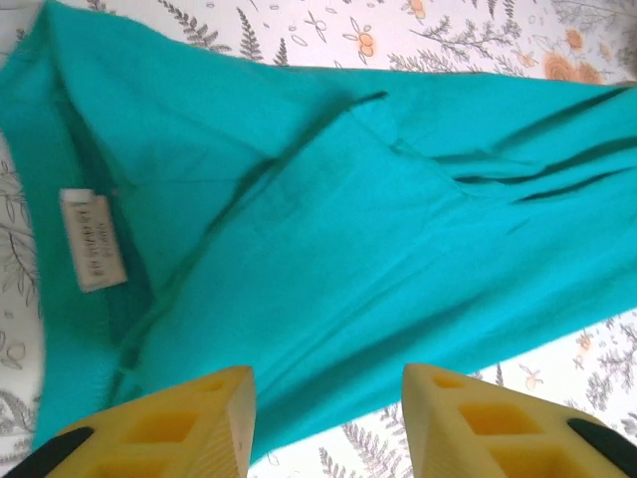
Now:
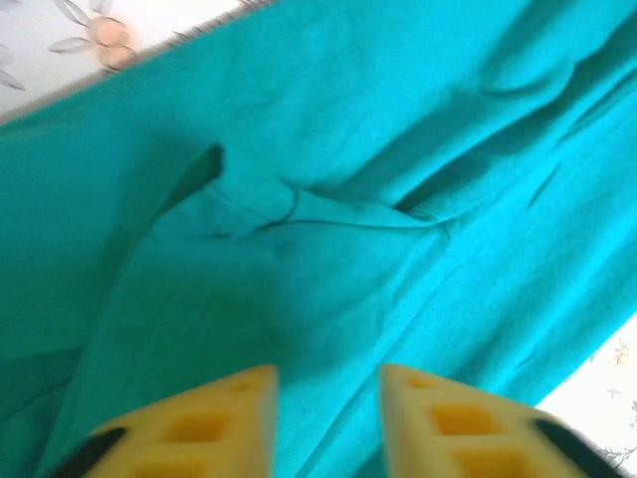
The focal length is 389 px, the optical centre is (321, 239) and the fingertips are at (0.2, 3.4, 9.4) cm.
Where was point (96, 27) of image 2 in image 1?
[361, 36]
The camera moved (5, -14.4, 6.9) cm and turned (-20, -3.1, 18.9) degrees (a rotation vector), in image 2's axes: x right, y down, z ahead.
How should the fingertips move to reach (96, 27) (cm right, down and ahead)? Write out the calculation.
Match in image 1: (361, 36)
Lens distortion: small
Without the rotation = (361, 36) rotated by (20, 3.1, -18.9) degrees = (281, -192)
Shift in y = -192 − 27 = -219 px
Pixels from centre = -192 − 239 = -431 px
Depth = (focal length × move down − pixels from centre × move ahead) / shift = (389 × (-14.4) − (-431) × 6.9) / (-219) = (-5601.6 − (-2973.9)) / (-219) = -2627.7 / (-219) = 12.0 cm
Right of the camera ≈ -7.1 cm
Down from the camera ≈ -6.6 cm
From the fingertips = (right, down, depth) − fingertips = (-7.1, -6.6, 12.0) − (0.2, 3.4, 9.4) = (-7.3, -10.0, 2.6) cm
Between the fingers? no
